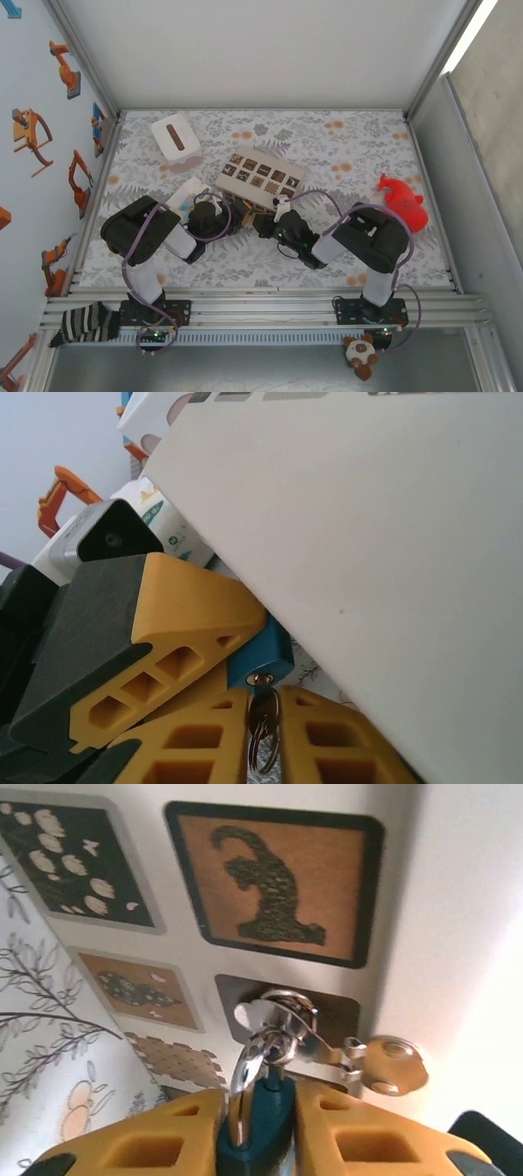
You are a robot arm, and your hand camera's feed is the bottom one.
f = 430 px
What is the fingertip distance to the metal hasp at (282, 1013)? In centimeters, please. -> About 2.6 centimeters
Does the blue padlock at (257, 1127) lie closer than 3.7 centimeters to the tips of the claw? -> Yes
